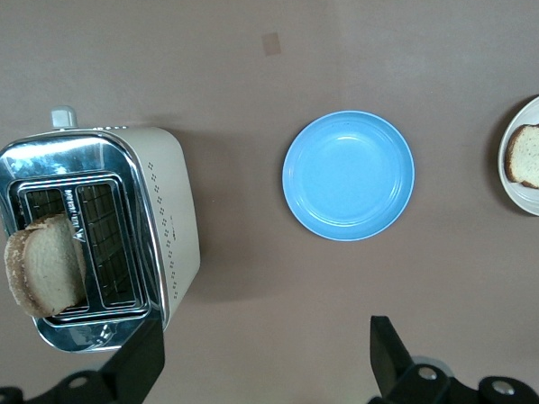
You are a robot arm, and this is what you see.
(1) Would a small move of the gripper to the camera's left take it farther from the slice at (42, 255)? Answer in JSON.
Solution: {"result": "no"}
(2) Would you disagree or agree with calling it a mistake to say the slice at (42, 255) is left of the gripper from the camera's view? Answer in JSON.
Solution: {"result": "disagree"}
(3) If you crop this photo a little at a time from the bottom edge, which of the toaster at (119, 183) or the slice at (42, 255) gets cut off first? Answer in JSON.
Solution: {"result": "the slice"}
(4) To drag the toaster at (119, 183) toward the centre of the photo, which way should it be pulled, left or right? Answer in JSON.
Solution: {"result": "right"}
